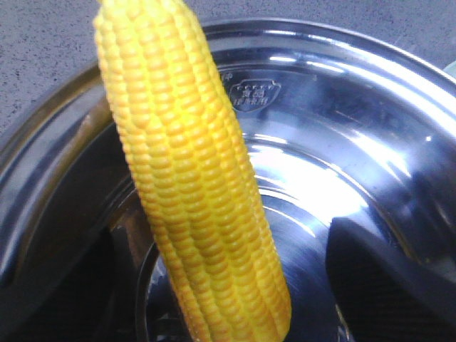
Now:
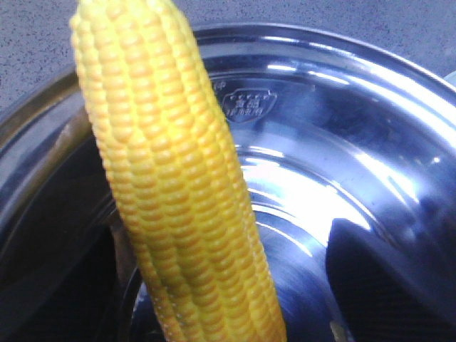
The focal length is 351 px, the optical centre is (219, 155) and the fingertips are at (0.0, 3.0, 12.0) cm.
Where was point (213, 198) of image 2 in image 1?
[222, 177]
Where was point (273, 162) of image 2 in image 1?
[277, 149]
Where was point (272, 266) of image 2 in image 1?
[278, 245]
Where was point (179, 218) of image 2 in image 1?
[192, 195]
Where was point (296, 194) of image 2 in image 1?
[301, 180]
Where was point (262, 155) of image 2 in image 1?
[267, 142]
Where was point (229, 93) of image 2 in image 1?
[236, 84]
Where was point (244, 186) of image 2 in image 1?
[250, 168]
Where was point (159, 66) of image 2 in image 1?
[174, 60]
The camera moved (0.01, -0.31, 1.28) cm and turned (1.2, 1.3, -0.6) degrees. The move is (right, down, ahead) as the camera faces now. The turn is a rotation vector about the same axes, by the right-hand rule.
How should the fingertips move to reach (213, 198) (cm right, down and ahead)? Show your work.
In image 1: (222, 177)
Lens distortion: small
Corrected for the turn = (222, 177) rotated by (-1.2, -1.3, 0.6) degrees = (214, 184)
Disparity in y = 184 - 198 = -14 px
Pixels from centre = 184 - 155 = 29 px
Depth = (focal length * move down - pixels from centre * move ahead) / disparity = (351 * (-0.31) - 29 * 1.28) / (-14) = (-108.81 - 37.12) / (-14) = -145.93 / (-14) = 10.4 cm
Right of the camera = (x - centre x) * depth / focal length = (213 - 219) * 10.4 / 351 = -0.2 cm
Down from the camera = (y - centre y) * depth / focal length = (198 - 155) * 10.4 / 351 = 1.3 cm
Offset = (right, down, depth) - fingertips = (-0.2, 1.3, 10.4) - (0.0, 3.0, 12.0) = (-0.2, -1.7, -1.6) cm
Between the fingers? no
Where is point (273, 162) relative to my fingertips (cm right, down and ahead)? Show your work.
In image 1: (277, 149)
Lens distortion: small
Corrected for the turn = (277, 149) rotated by (-1.2, -1.3, 0.6) degrees = (269, 157)
Disparity in y = 157 - 162 = -5 px, too small to triangulate
Depth by eye ≈ 20.6 cm
Right of the camera = (x - centre x) * depth / focal length = (273 - 219) * 20.6 / 351 = 3.2 cm
Down from the camera = (y - centre y) * depth / focal length = (162 - 155) * 20.6 / 351 = 0.4 cm
Offset = (right, down, depth) - fingertips = (3.2, 0.4, 20.6) - (0.0, 3.0, 12.0) = (3.2, -2.6, 8.6) cm
Between the fingers? no
